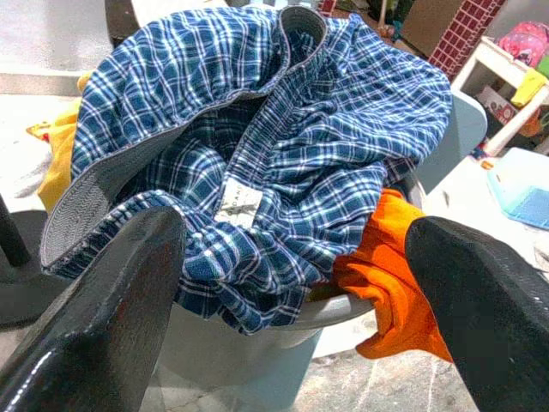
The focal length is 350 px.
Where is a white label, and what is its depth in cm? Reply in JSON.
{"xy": [238, 207], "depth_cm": 23.0}
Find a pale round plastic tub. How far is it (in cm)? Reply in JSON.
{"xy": [334, 304], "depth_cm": 24.6}
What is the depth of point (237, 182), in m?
0.24
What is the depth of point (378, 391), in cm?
82.8
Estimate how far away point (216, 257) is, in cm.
14.6
